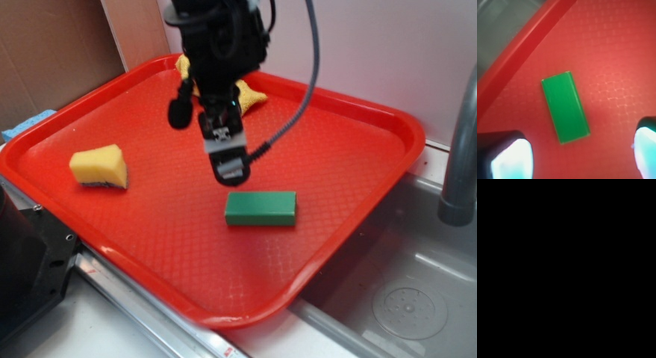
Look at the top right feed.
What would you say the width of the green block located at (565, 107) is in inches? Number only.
1.2
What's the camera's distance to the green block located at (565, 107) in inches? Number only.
5.1
